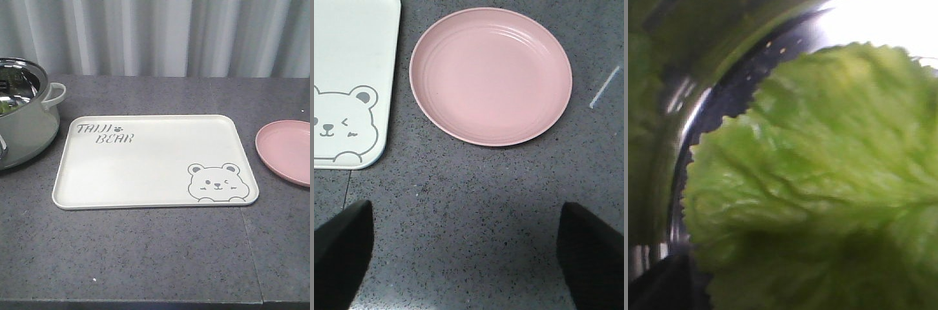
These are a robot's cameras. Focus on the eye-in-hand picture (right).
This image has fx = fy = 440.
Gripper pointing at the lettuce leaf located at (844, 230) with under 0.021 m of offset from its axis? Yes.
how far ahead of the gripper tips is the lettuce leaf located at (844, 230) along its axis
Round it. 0.01 m.
